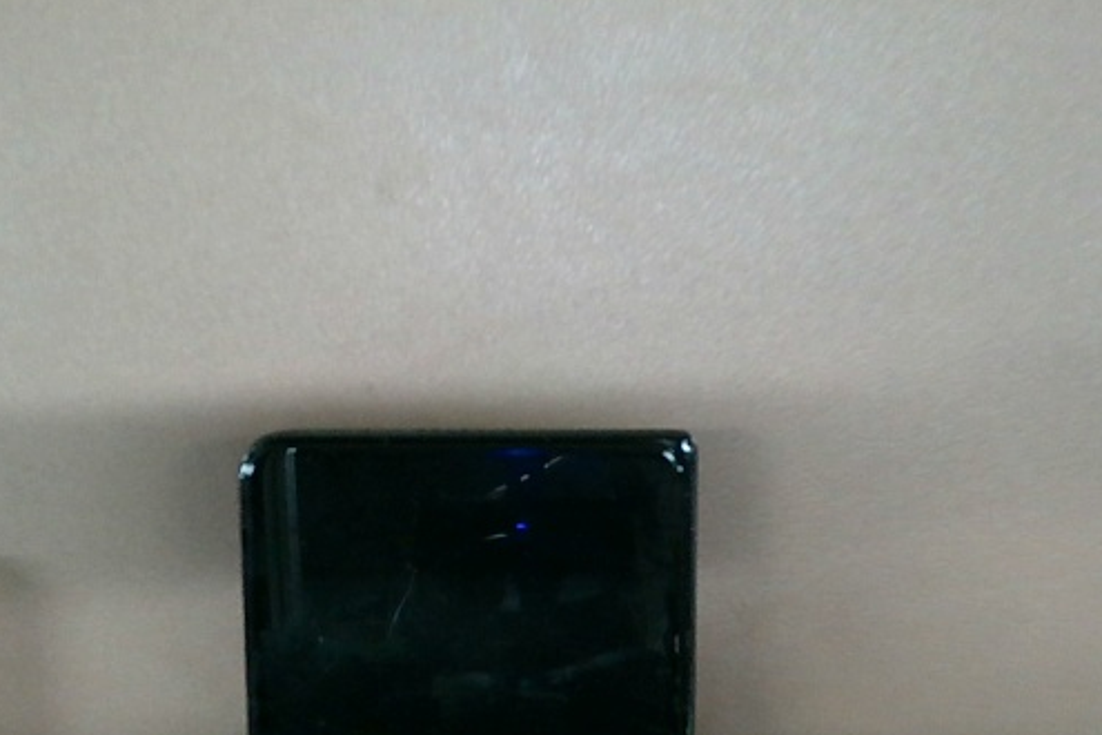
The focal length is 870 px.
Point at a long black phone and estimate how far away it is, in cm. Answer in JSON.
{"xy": [468, 602], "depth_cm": 13.1}
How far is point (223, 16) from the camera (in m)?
0.133
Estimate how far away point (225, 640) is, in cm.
14.8
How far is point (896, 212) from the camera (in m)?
0.140
